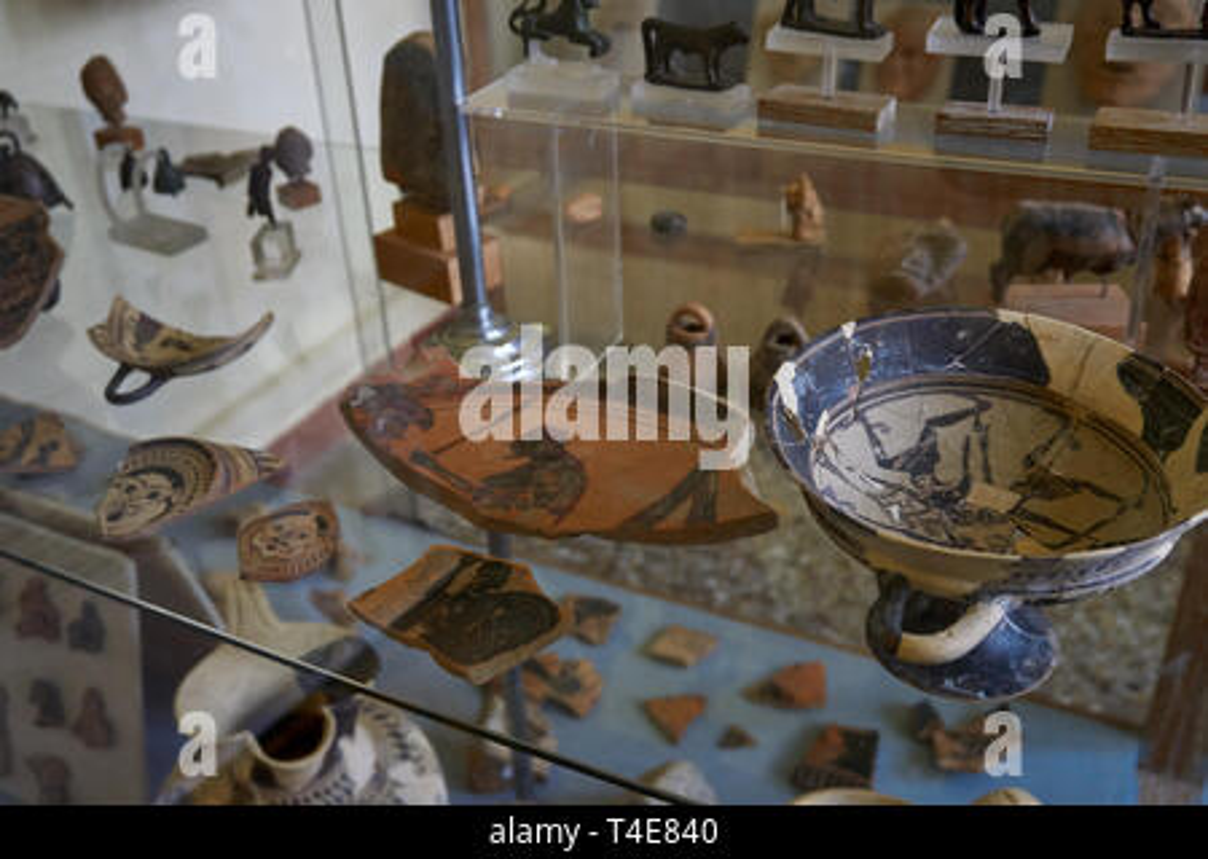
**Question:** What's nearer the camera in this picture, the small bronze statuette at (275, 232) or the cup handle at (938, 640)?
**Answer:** The cup handle

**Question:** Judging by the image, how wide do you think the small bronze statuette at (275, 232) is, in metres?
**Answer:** About 0.027 metres

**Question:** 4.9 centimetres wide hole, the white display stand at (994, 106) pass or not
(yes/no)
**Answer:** No

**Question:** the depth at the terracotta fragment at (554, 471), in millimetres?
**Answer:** About 855 millimetres

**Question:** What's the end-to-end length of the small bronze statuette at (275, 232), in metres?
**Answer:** About 0.081 metres

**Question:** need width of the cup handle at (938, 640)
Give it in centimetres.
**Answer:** About 4.9 centimetres

